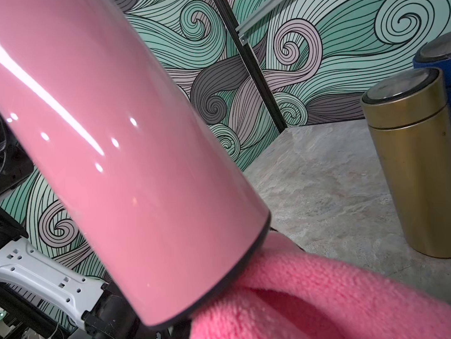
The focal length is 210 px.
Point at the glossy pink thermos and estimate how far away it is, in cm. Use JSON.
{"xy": [107, 132], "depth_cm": 5.9}
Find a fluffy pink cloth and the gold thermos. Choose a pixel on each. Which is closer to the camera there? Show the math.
Fluffy pink cloth: at (334, 311), depth ≈ 6.1 cm
Gold thermos: at (415, 168), depth ≈ 22.9 cm
Compare the depths: 6.1 < 22.9
Closer: fluffy pink cloth
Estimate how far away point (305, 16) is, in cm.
59.8
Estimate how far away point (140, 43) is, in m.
0.072
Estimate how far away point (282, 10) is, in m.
0.638
